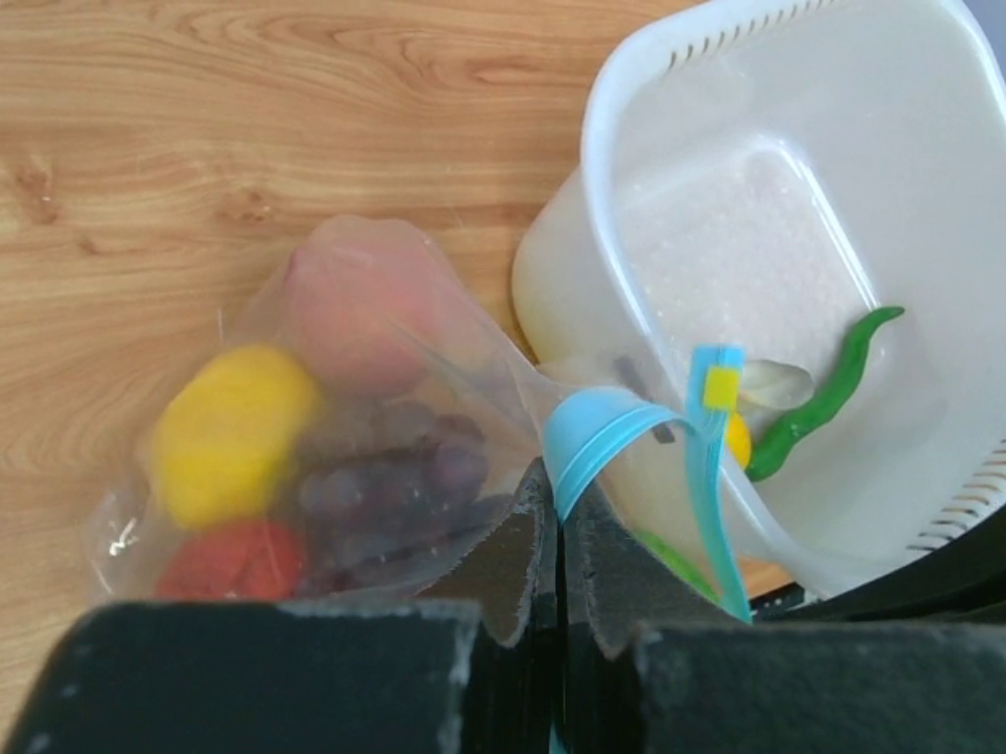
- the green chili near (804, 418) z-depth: 0.472 m.
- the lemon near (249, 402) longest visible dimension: 0.082 m.
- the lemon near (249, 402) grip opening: 0.056 m.
